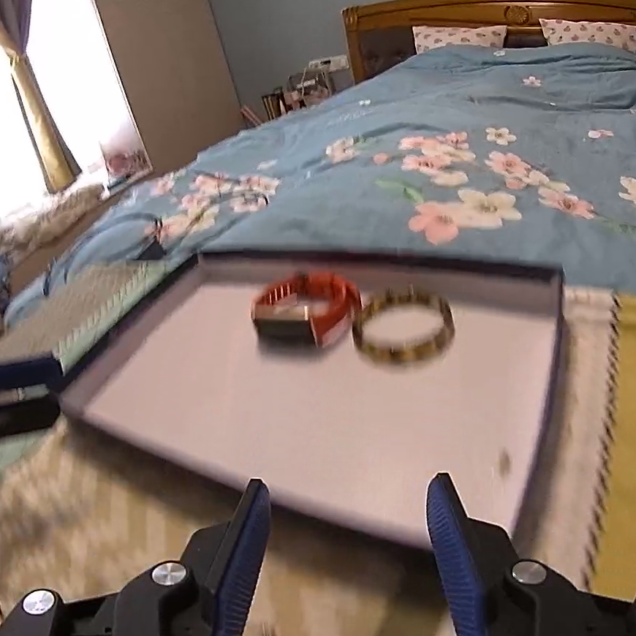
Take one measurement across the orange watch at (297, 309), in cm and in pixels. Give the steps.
Actual size ~ 6.9 cm
Edge pixels: (252, 309), (359, 309)
Size in pixels = 359 - 252 = 107 px
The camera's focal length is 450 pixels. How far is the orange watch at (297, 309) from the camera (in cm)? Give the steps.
Distance = focal length * actual size / size in pixels = 450 * 6.9 / 107 = 29.0 cm
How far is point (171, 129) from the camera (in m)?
2.201
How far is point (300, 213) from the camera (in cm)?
57.7
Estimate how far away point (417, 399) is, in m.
0.234
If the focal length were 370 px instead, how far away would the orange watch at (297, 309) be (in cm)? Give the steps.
Distance = focal length * actual size / size in pixels = 370 * 6.9 / 107 = 23.9 cm
